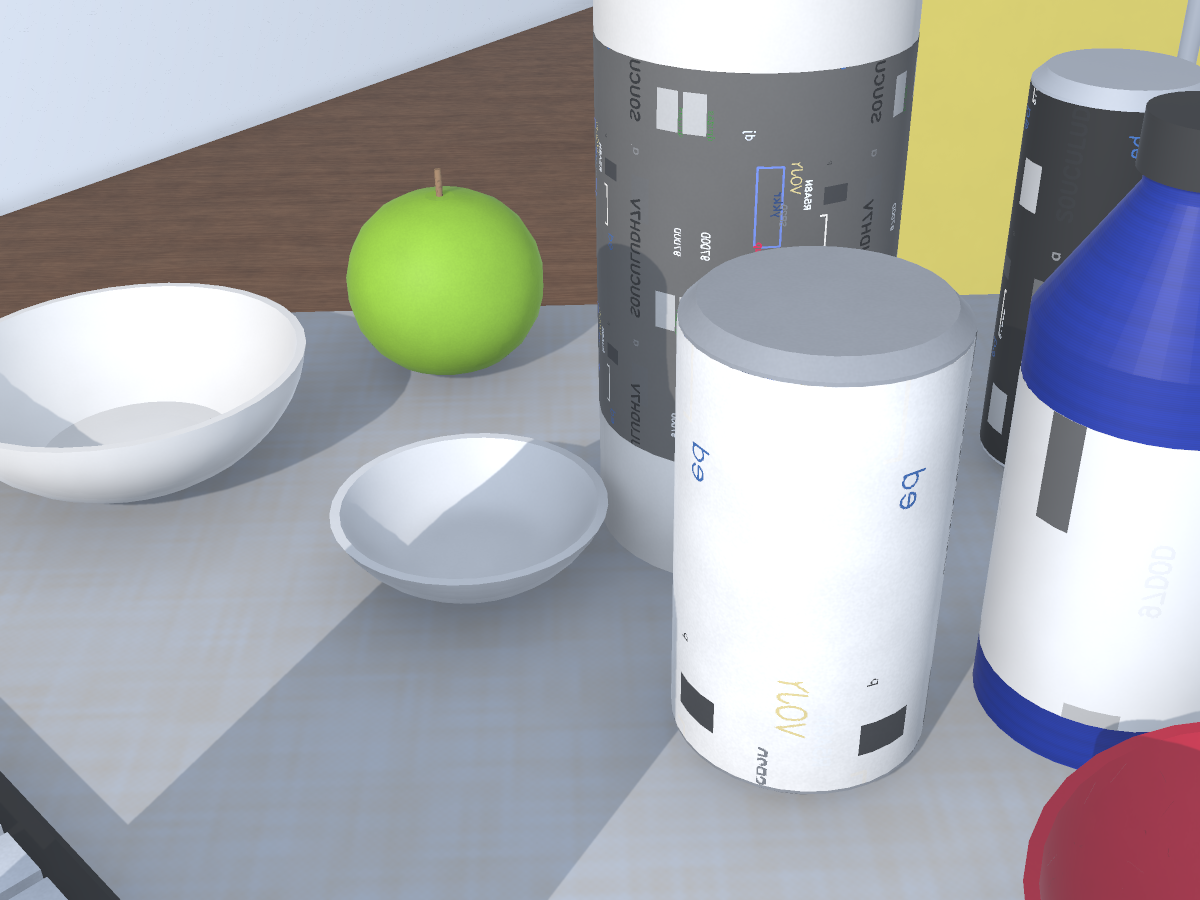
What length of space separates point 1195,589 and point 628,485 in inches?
6.58

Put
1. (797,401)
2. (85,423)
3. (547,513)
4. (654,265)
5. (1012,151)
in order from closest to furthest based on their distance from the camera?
(797,401), (654,265), (547,513), (85,423), (1012,151)

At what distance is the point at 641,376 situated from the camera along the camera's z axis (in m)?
0.40

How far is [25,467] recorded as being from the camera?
42.7 cm

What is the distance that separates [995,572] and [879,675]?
0.05 metres

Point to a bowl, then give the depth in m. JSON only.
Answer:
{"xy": [141, 388], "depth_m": 0.522}

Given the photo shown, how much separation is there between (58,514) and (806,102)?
0.912 ft

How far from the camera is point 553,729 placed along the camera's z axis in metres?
0.37

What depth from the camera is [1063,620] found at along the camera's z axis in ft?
1.11

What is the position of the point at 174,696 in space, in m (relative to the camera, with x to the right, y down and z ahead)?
(-0.116, 0.067, 0.384)

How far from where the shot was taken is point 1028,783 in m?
0.35

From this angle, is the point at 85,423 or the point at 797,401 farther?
the point at 85,423

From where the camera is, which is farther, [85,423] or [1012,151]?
[1012,151]

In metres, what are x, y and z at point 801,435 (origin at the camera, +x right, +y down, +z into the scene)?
(0.042, -0.003, 0.293)

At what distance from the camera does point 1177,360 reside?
11.70 inches

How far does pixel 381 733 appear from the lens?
1.216 feet

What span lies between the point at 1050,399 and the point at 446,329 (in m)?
0.25

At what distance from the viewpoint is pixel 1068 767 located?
14.02 inches
